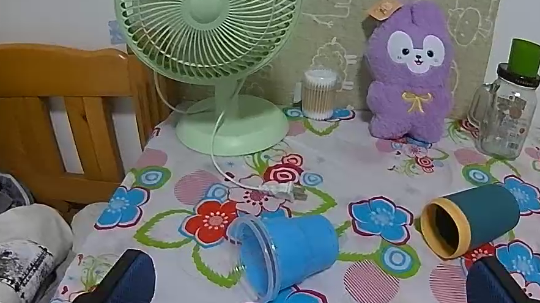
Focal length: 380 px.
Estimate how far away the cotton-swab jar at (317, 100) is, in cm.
64.1
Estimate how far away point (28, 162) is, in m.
0.696
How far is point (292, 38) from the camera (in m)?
0.613
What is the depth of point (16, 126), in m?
0.647
